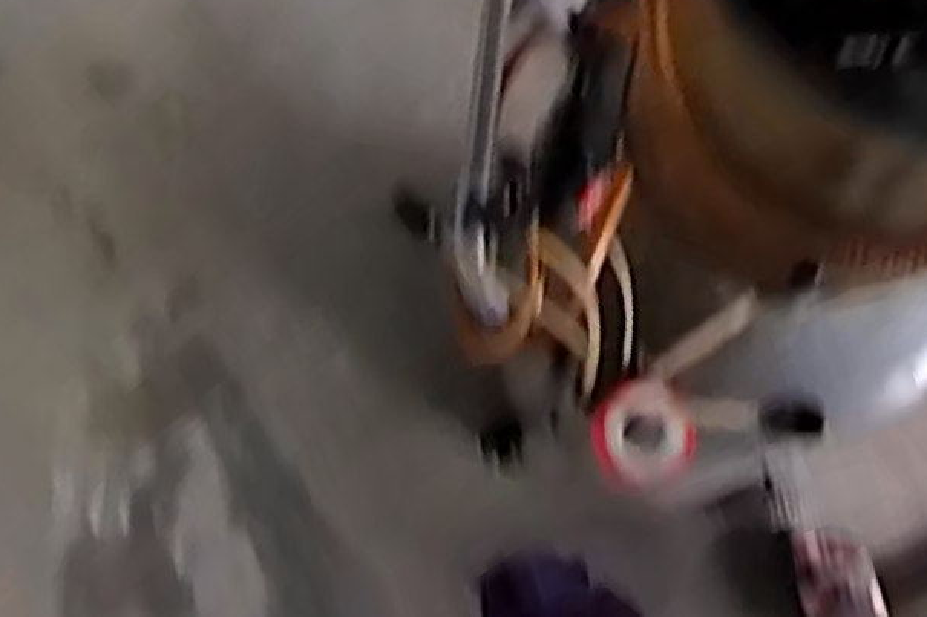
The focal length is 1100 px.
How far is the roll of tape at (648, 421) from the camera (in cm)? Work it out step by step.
Opposite edges: (643, 377), (643, 489)
Physical span ≈ 7.9 cm
Span in pixels = 489 − 377 = 112 px
Distance = focal length × physical span ÷ span in pixels = 1100 × 7.9 ÷ 112 = 77.6 cm
